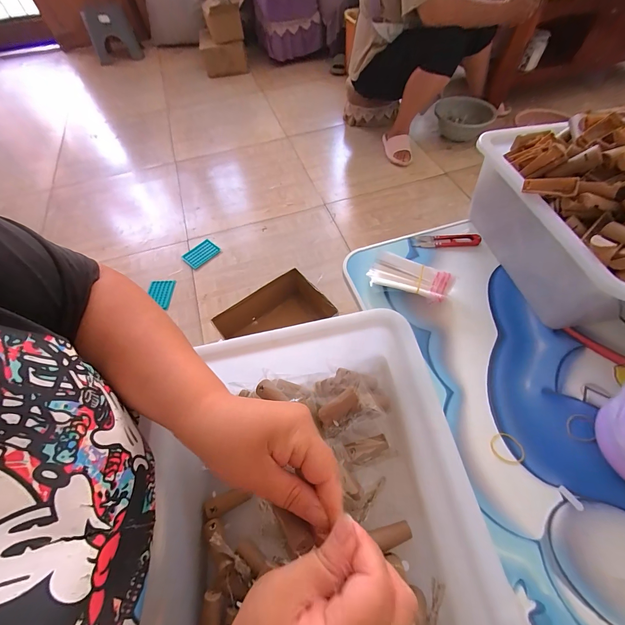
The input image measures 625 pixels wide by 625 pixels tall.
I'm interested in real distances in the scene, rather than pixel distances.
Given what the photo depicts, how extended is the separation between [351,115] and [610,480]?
77.94 inches

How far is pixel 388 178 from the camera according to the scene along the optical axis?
147.0cm

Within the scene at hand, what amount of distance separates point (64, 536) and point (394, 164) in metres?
1.70

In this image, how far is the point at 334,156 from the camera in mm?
1618

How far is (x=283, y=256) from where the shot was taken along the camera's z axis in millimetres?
1169

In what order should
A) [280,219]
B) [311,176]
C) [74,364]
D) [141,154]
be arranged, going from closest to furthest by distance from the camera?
[74,364], [280,219], [311,176], [141,154]

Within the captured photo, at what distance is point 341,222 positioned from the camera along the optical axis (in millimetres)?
1303

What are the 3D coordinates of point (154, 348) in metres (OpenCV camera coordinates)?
(-0.135, 0.031, 0.252)

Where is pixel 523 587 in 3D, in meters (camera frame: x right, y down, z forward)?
(0.179, 0.234, 0.252)

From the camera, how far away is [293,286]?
0.94 metres

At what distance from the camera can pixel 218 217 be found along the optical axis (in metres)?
1.38

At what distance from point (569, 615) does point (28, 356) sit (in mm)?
452

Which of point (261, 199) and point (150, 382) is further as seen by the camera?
point (261, 199)

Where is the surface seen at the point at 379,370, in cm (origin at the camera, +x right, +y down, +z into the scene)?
(8.4, 7.1, 36.8)

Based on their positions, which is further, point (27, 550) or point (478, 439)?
point (478, 439)

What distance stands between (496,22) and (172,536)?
1.86 m

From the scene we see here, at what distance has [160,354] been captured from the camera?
250 mm

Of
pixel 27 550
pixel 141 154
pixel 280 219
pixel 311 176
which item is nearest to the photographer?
pixel 27 550

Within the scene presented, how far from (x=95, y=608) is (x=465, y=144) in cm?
215.2

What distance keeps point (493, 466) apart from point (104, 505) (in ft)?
1.12

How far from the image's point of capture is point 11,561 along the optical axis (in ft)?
0.51

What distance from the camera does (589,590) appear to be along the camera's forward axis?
0.25 m

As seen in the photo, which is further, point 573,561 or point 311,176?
point 311,176
